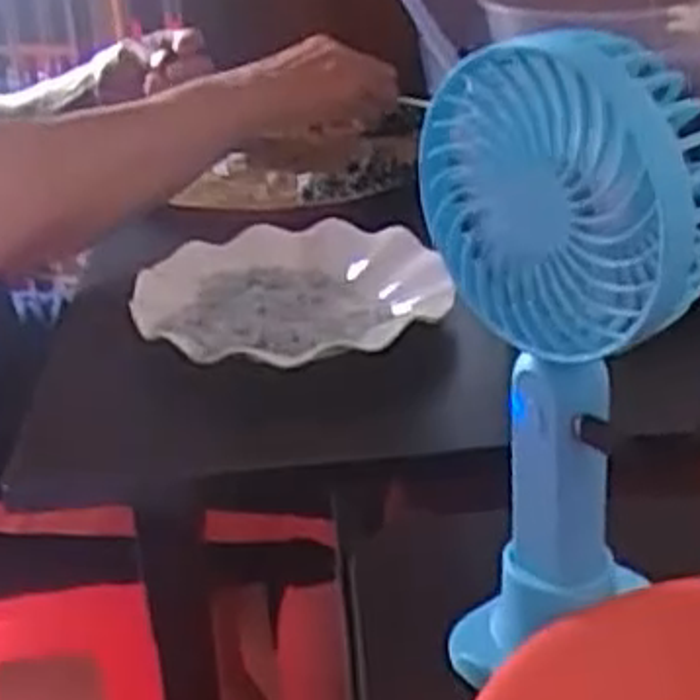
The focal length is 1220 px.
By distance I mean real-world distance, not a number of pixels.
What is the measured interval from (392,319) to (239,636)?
1.725 ft

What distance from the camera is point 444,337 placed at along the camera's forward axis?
673mm

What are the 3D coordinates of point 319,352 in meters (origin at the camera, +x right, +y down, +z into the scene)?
(-0.016, 0.001, 0.652)

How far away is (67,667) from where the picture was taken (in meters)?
1.441

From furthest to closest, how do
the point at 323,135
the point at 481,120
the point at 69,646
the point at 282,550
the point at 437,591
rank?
the point at 69,646 → the point at 282,550 → the point at 323,135 → the point at 437,591 → the point at 481,120

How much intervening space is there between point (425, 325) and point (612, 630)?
266mm

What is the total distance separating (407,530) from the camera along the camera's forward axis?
0.552 m

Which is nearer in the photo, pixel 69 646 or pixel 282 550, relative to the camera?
pixel 282 550

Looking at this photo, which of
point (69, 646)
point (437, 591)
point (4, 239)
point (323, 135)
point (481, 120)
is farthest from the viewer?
point (69, 646)

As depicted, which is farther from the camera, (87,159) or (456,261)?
(87,159)

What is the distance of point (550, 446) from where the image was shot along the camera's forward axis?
1.357ft

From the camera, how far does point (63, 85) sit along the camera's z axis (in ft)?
3.744

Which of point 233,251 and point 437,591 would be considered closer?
point 437,591

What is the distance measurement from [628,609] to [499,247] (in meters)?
0.134

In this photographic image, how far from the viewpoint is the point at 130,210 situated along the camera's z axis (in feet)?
2.925

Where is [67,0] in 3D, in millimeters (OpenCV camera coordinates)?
(-352, -435, 1490)

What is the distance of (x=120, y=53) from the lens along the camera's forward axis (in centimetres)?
107.9

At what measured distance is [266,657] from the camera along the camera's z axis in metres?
1.103

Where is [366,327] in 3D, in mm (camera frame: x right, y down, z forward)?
(9, -13, 684)

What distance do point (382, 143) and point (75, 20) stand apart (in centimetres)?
70.6

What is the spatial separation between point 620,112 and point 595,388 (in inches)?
3.71

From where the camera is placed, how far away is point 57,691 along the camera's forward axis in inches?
57.24

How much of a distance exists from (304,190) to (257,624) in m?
0.406
